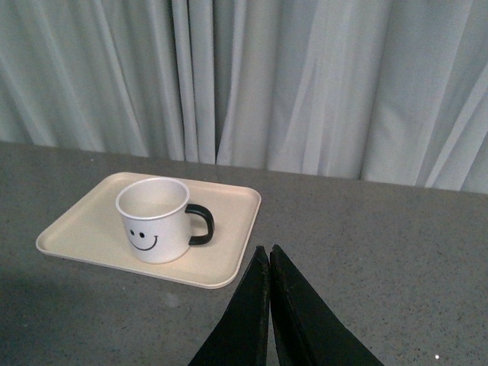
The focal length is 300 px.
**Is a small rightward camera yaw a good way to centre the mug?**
No.

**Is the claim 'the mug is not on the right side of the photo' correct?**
Yes.

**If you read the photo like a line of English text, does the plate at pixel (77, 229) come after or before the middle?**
Before.

